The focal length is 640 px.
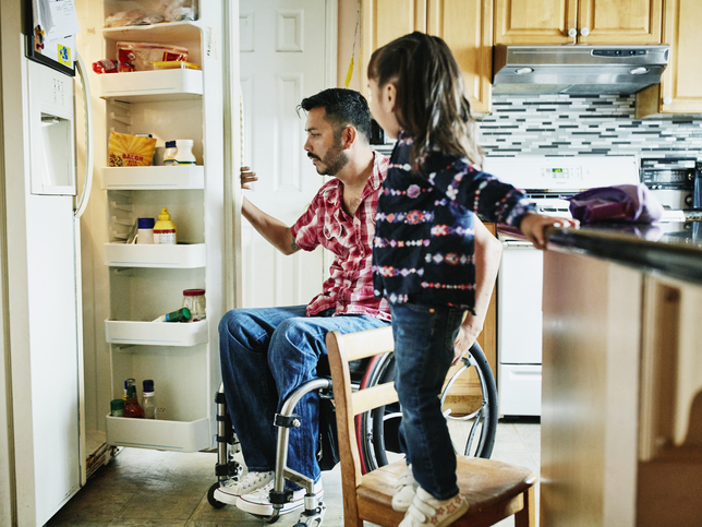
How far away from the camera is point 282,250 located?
7.35 ft

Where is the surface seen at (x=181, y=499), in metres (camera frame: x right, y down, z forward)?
(-0.55, 0.76, 2.05)

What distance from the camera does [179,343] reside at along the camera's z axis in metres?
2.06

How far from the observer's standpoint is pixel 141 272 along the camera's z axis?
7.38 feet

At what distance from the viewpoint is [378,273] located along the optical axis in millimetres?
1194

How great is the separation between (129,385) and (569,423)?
1575mm

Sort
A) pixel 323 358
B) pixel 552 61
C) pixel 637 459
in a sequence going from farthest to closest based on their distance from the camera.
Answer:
pixel 552 61 → pixel 323 358 → pixel 637 459

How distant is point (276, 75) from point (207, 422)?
187 cm

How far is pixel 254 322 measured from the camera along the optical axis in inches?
75.2

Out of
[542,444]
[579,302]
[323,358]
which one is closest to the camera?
[579,302]

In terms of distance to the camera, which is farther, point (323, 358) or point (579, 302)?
point (323, 358)

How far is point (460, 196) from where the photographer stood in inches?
40.5

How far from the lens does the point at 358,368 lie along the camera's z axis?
1739 mm

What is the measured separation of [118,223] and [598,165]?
2266mm

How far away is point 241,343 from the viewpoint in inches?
72.9

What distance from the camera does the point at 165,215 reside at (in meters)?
2.09

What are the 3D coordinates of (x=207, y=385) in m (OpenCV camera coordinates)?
(-0.49, 0.42, 2.16)

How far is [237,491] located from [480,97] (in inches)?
79.9

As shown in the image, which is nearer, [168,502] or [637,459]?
[637,459]

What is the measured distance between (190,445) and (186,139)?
103 centimetres

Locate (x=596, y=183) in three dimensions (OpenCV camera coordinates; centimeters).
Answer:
(120, -39, 311)

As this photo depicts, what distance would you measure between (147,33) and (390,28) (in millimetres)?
1192

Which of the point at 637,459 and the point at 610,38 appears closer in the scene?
the point at 637,459
